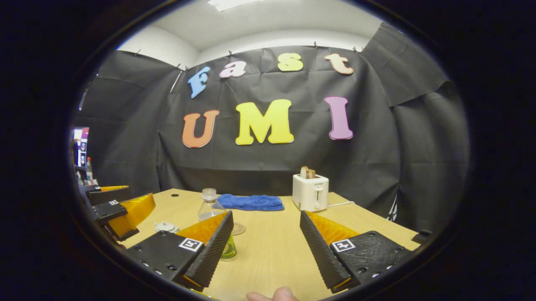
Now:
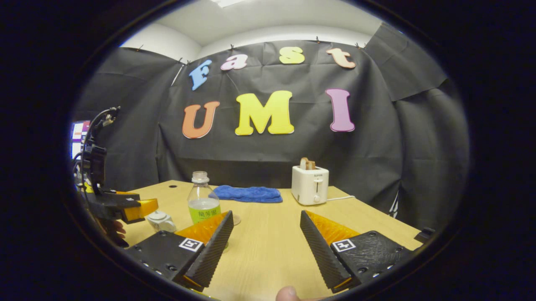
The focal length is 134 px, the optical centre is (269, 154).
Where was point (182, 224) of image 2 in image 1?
hidden
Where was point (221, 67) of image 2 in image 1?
[219, 74]
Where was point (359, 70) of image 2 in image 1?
[357, 76]
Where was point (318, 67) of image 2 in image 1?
[317, 73]
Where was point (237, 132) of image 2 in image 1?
[237, 141]
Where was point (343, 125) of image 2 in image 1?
[342, 133]
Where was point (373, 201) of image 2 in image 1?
[372, 206]
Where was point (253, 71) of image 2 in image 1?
[252, 79]
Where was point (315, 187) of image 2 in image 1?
[315, 195]
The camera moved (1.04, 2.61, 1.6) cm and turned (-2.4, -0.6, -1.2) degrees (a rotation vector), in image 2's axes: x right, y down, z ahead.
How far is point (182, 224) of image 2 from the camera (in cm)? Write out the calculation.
Same point in image 1: hidden, so can't triangulate
Estimated depth: about 30.2 cm
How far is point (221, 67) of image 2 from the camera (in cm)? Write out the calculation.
Same point in image 1: (219, 74)
Lens distortion: too large to triangulate
Estimated depth: about 91.8 cm
